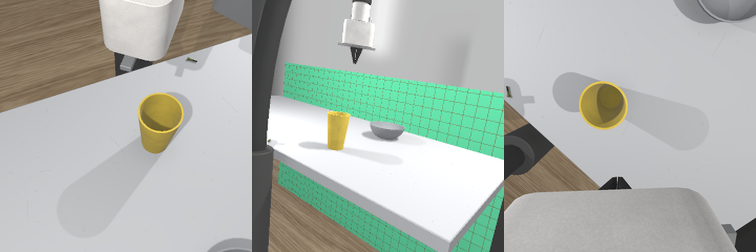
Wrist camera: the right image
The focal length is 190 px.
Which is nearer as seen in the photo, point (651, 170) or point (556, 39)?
point (556, 39)

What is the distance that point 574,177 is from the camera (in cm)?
122.5

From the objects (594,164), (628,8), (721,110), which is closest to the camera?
(628,8)

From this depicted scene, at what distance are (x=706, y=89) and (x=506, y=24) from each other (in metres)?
0.396

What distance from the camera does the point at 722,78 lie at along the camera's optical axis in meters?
0.372

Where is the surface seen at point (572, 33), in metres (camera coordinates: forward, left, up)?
(0.348, 0.106, 0.171)

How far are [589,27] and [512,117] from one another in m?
0.997

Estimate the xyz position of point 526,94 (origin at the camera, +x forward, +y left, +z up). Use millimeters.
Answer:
(377, 207, 63)

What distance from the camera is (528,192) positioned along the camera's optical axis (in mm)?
1250

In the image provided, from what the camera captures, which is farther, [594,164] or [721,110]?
[594,164]

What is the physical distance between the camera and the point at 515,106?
0.383 m

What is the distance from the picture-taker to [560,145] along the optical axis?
1.335 feet

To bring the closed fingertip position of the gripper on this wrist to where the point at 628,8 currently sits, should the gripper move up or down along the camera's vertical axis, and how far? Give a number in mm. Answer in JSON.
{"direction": "up", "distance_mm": 249}

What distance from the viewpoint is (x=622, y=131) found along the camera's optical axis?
39.9 cm

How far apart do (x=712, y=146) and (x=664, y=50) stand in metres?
0.225

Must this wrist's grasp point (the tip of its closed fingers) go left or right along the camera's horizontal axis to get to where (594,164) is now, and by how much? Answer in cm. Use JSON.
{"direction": "left", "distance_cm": 7.1}

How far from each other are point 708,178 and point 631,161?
0.180 m

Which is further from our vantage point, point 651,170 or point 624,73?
point 651,170

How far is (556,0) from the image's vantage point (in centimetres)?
33.4

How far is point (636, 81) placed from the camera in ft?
1.221

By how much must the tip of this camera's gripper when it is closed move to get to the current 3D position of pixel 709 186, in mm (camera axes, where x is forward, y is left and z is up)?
(306, -192, -104)

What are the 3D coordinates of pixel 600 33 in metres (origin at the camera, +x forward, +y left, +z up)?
(0.349, 0.054, 0.171)

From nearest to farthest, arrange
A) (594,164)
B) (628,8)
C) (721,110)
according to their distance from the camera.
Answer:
1. (628,8)
2. (721,110)
3. (594,164)

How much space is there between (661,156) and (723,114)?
6.14 inches

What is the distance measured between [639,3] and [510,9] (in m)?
0.230

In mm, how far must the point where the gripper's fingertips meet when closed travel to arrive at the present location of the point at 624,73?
276

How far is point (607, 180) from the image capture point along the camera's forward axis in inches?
16.94
